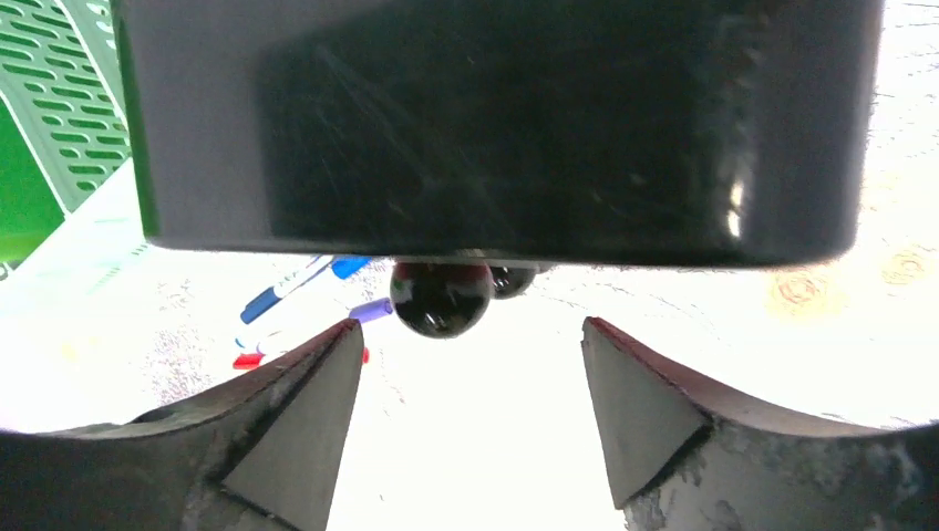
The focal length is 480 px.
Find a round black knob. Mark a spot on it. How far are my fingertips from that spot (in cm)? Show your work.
Where the fingertips would meet: at (471, 330), depth ≈ 14.9 cm
Round black knob: at (442, 293), depth ≈ 13.1 cm
Forward = object depth - fingertip depth = 13.1 - 14.9 = -1.8 cm
Right of the fingertips ≈ -0.8 cm
Down from the fingertips ≈ -1.2 cm
Total distance = √(forward² + right² + down²) = √((-1.8)² + (-0.8)² + (-1.2)²) = 2.3 cm
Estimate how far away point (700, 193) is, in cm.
8.5
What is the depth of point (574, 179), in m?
0.092
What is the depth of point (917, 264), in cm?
22.4
